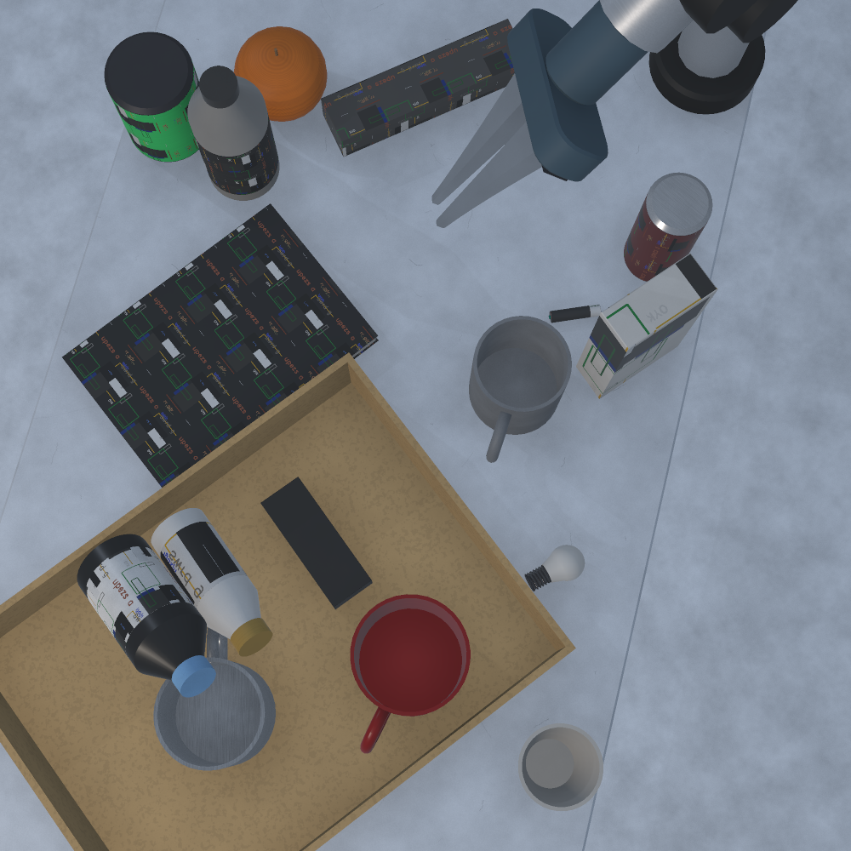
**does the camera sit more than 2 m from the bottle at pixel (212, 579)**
nope

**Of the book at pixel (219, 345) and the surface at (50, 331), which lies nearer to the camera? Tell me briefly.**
The book at pixel (219, 345), it seems.

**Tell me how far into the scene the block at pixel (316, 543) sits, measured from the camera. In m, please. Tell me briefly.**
About 1.19 m.

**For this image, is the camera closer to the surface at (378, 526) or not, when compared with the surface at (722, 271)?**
yep

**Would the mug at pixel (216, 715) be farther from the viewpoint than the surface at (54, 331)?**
nope

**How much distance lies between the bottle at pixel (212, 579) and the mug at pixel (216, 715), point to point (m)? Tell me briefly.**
Looks like 0.14 m.

